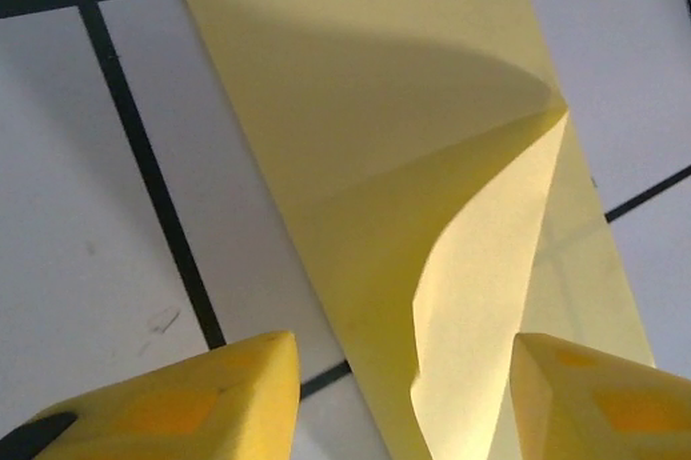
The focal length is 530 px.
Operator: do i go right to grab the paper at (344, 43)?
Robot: no
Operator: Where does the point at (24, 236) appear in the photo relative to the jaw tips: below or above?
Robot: The point at (24, 236) appears above the jaw tips in the photo.
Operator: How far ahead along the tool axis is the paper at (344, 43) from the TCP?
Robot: I'd say 0.07 meters.
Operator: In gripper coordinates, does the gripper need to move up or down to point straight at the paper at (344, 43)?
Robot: Move the gripper up.
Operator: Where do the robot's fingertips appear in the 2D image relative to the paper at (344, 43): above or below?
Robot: The robot's fingertips appear below the paper at (344, 43) in the 2D image.
